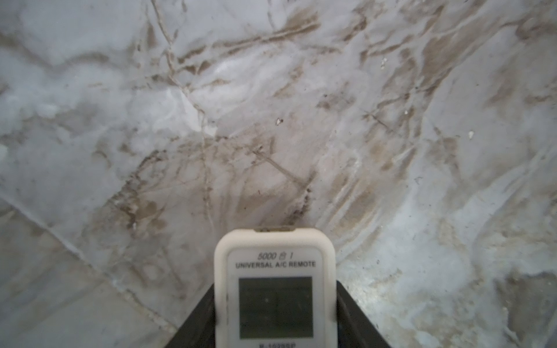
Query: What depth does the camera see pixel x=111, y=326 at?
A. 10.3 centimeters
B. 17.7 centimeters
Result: A.
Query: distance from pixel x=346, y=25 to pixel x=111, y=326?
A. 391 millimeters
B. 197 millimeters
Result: B.
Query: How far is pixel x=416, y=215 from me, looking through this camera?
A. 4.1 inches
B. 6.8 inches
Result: A.
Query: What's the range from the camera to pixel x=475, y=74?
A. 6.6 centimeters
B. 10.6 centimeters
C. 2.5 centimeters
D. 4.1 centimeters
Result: B.
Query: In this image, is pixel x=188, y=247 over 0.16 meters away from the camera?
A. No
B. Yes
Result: A.
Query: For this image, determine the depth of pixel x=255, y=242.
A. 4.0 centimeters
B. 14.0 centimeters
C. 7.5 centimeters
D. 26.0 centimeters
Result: C.
